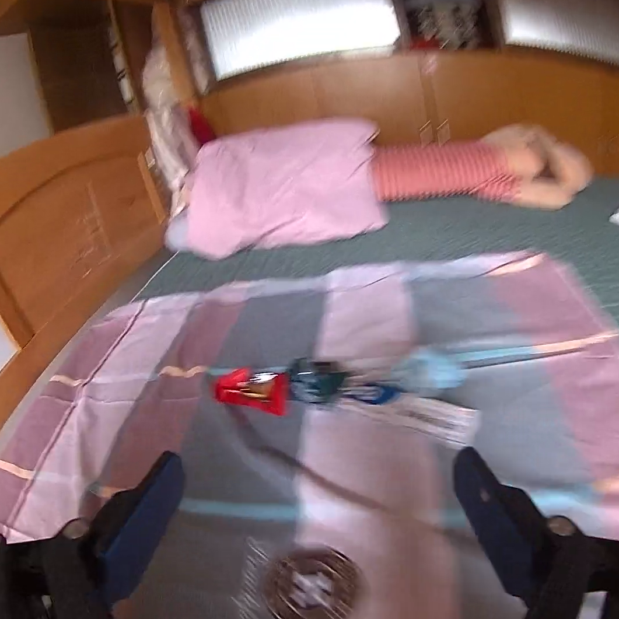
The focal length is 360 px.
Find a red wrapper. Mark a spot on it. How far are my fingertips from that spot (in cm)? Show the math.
Where the fingertips would meet: at (324, 454), depth ≈ 12.9 cm
Red wrapper: at (239, 388), depth ≈ 40.6 cm
Ahead = object depth - fingertip depth = 40.6 - 12.9 = 27.7 cm
Right of the fingertips ≈ -9.5 cm
Down from the fingertips ≈ 0.2 cm
Distance = √(ahead² + right² + down²) = √(27.7² + (-9.5)² + 0.2²) = 29.3 cm
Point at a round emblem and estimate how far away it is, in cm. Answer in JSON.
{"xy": [311, 588], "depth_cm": 24.5}
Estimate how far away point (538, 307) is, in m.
0.445
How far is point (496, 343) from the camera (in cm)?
41.2
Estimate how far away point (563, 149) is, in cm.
75.6
